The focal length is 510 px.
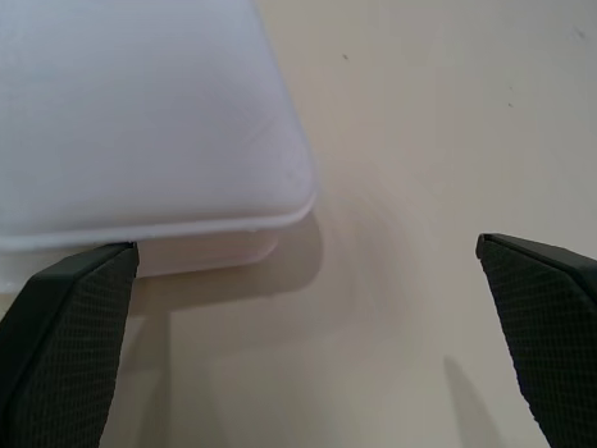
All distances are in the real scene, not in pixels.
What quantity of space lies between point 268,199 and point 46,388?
59 mm

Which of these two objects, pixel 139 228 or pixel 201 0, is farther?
pixel 201 0

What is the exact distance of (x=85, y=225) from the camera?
0.09m

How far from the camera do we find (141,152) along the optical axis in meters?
0.10

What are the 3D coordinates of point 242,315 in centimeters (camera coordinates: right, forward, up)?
(-1.5, 13.3, -2.4)

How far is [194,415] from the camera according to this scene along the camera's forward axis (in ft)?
0.38

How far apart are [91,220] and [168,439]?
54 millimetres

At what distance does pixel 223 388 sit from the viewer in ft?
0.40

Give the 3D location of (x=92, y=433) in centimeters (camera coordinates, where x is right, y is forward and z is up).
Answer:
(-3.1, 7.6, -3.2)

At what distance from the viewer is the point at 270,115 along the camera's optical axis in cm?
12.0

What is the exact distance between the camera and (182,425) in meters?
0.12

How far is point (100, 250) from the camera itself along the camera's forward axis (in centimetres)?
8.6

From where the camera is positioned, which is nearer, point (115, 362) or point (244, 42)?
point (115, 362)

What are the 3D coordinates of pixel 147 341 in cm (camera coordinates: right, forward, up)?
(-3.6, 11.9, -2.8)

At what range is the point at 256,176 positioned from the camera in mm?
110

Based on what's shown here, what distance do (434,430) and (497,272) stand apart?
0.06 meters

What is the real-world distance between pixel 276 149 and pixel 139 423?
0.07m

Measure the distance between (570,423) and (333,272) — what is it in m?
0.08

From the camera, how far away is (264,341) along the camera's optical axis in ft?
0.44
